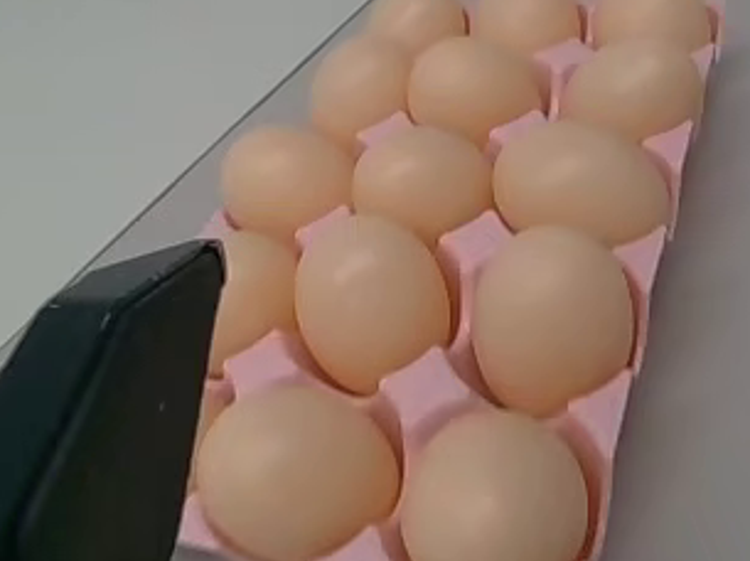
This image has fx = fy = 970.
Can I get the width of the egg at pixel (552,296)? About 3.5 cm, judging by the image.
